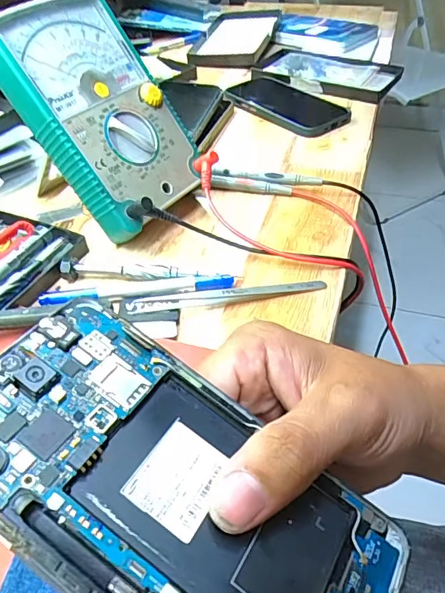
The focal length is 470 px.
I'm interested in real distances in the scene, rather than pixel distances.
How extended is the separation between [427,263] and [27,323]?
1514 millimetres

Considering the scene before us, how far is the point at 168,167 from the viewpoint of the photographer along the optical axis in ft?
1.23

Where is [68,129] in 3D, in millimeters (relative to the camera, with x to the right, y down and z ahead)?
(-107, -117, 326)

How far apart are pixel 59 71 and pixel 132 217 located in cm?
11.5

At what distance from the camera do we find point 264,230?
14.96 inches

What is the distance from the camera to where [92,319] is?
0.18 m

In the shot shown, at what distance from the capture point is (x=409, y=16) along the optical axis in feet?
6.23

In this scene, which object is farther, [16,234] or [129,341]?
[16,234]

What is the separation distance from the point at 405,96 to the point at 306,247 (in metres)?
1.22

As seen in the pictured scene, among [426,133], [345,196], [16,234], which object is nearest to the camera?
[16,234]

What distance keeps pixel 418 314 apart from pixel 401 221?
0.49 metres

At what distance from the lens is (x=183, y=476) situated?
15.4 centimetres

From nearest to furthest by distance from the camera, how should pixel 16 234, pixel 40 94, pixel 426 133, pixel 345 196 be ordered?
1. pixel 40 94
2. pixel 16 234
3. pixel 345 196
4. pixel 426 133

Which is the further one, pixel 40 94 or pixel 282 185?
pixel 282 185

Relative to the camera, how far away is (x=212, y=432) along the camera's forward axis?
0.17m

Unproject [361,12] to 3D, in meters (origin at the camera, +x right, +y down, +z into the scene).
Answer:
(0.253, -0.517, 0.853)

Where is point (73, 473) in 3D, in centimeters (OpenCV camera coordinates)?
(-4.5, 5.3, 14.1)

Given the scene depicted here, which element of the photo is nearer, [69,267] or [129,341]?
[129,341]

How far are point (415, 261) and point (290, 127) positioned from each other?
1.20 metres

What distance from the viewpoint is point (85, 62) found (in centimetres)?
35.0

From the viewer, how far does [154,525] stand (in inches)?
5.60

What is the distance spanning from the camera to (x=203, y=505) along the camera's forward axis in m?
0.15

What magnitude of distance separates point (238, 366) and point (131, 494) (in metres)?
0.06
